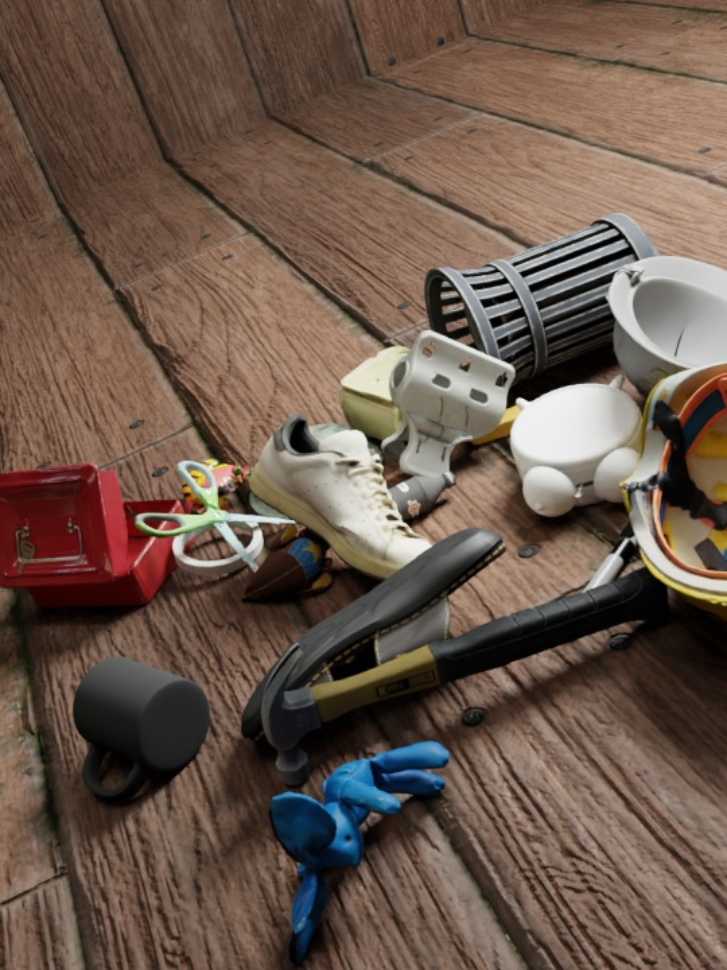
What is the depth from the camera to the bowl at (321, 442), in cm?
135.3
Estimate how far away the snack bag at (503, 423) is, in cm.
131.7
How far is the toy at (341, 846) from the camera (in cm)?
85.1
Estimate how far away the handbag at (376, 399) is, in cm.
136.9
